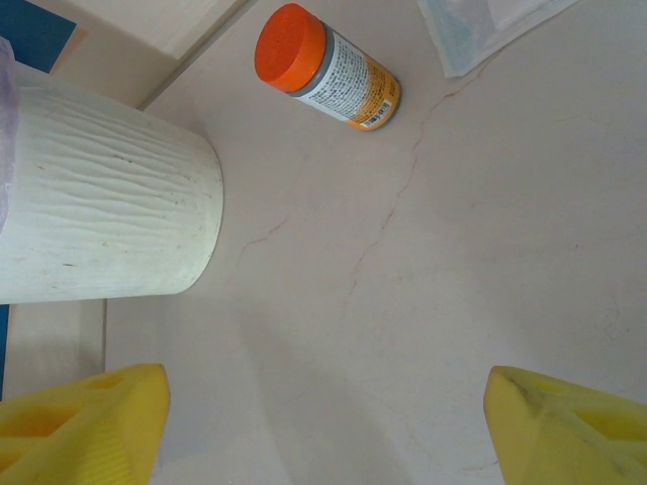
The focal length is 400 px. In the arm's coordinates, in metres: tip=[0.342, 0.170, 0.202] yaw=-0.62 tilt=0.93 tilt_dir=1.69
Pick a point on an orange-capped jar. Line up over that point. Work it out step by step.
Orange-capped jar: at (326, 69)
Spot straight below the gripper: (542, 340)
Offset right in the picture ≈ -0.091 m
Offset up in the picture ≈ 0.171 m
Picture right, in the arm's axes = (cos(yaw), sin(yaw)) = (cos(-0.62), sin(-0.62)) = (0.814, -0.581)
Picture up, in the arm's axes = (-sin(yaw), cos(yaw)) = (0.581, 0.814)
Move = offset right * picture right + offset up * picture up = -0.091 * (0.814, -0.581) + 0.171 * (0.581, 0.814) = (0.025, 0.192) m
New position = tip + move = (0.342, 0.170) + (0.025, 0.192) = (0.367, 0.362) m
Distance to move = sqrt(0.025^2 + 0.192^2) = 0.194 m
Lined up before the move (within 0.02 m)? 0.194 >= 0.02, so no
